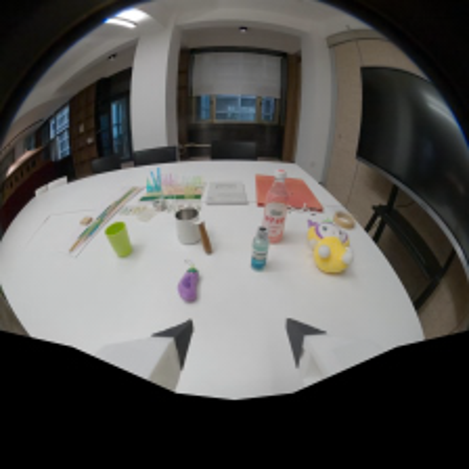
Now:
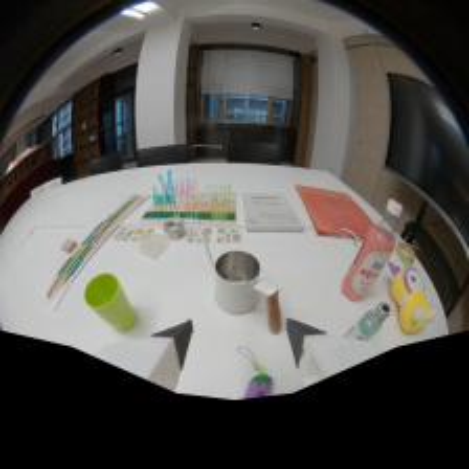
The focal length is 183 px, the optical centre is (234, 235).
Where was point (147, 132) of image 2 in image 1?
[142, 134]
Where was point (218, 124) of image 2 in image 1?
[209, 124]
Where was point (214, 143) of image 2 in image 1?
[204, 142]
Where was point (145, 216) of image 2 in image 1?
[141, 199]
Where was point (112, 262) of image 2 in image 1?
hidden
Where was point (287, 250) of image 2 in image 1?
[231, 215]
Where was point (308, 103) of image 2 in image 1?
[294, 101]
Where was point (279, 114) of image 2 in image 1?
[268, 112]
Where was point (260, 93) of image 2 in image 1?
[249, 93]
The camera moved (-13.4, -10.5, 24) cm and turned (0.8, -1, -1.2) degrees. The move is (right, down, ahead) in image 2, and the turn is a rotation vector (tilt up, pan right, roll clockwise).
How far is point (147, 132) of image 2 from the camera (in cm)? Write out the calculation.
Match in image 1: (142, 134)
Lens distortion: too large to triangulate
Depth by eye ≈ 211.3 cm
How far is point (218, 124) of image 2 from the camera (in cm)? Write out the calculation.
Match in image 1: (209, 124)
Lens distortion: too large to triangulate
Depth by eye ≈ 403.7 cm
